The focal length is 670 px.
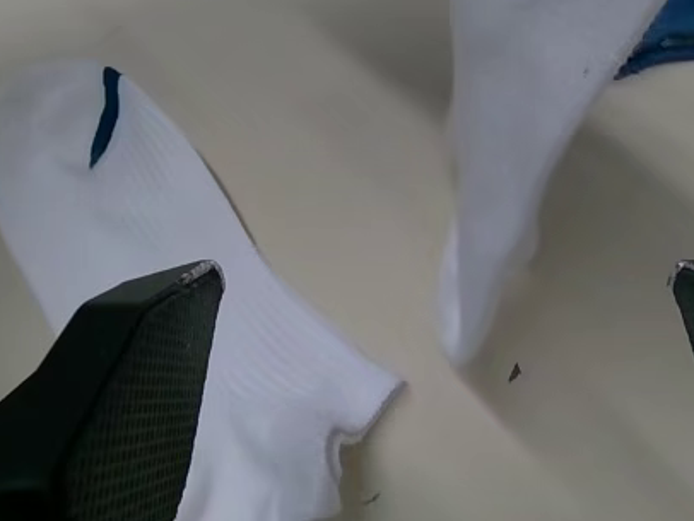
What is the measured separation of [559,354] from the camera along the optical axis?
0.22 metres

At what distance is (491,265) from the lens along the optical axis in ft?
0.55

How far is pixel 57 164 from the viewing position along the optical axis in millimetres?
291

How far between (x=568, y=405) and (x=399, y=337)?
0.198ft

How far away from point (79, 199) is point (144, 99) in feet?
0.18

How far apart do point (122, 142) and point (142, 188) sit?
0.093 feet

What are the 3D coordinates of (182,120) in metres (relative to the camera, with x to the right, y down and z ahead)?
(-0.072, -0.062, 0.296)

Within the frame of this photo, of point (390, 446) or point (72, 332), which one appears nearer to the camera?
point (72, 332)

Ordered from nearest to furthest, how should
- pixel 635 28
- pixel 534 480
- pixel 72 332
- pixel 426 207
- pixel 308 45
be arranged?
pixel 72 332 → pixel 635 28 → pixel 534 480 → pixel 426 207 → pixel 308 45

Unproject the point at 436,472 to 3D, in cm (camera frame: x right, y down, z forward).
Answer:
(2.8, 6.5, 21.1)

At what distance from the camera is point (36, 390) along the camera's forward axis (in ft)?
0.22

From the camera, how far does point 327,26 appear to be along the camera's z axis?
316 millimetres

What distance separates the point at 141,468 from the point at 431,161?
0.700 feet

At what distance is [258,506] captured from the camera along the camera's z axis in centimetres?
21.0

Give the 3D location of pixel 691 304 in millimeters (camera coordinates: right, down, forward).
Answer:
(52, 7, 97)

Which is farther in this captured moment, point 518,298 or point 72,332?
point 518,298

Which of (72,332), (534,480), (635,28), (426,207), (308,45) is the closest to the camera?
(72,332)

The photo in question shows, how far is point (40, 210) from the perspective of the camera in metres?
0.28

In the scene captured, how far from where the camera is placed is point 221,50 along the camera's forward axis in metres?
0.32

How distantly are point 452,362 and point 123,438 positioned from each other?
6.62 inches

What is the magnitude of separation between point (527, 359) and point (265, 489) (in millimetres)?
94

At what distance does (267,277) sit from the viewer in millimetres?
251
